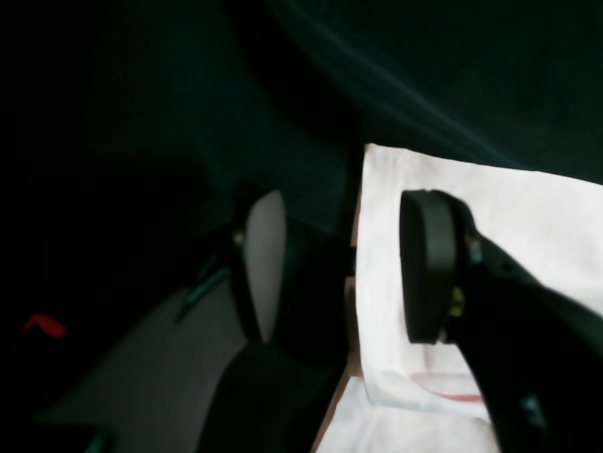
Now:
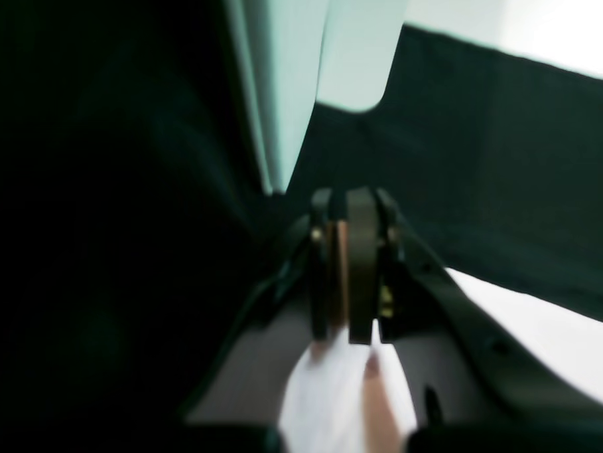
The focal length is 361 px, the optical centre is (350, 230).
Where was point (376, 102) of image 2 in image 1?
out of view
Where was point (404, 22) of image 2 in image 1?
out of view
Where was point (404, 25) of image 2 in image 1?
out of view
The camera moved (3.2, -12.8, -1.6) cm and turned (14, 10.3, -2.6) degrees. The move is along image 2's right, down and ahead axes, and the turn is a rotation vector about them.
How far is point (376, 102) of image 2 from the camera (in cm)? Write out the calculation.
Same point in image 1: out of view, so can't triangulate
Estimated depth ≈ 34.2 cm
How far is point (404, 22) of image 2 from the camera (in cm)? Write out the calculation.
Same point in image 1: out of view, so can't triangulate
Estimated depth ≈ 38.2 cm
